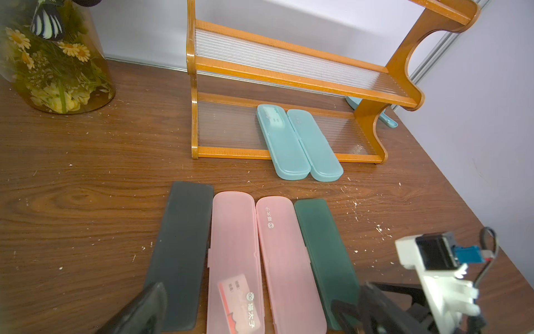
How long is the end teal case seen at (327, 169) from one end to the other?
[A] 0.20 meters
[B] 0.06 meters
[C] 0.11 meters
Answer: [A] 0.20 meters
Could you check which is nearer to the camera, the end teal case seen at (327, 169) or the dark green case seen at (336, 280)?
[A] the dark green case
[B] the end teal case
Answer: [A] the dark green case
